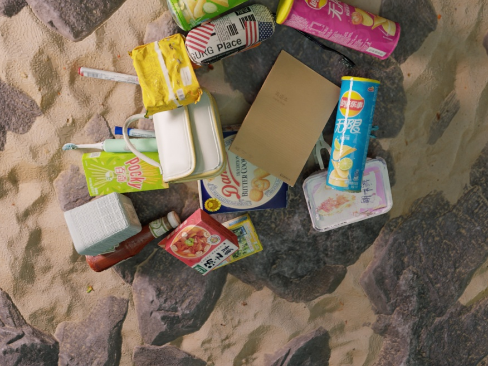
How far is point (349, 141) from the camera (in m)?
0.924
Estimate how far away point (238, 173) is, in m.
0.994
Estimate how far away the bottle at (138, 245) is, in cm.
105.4
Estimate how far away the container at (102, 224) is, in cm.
99.6
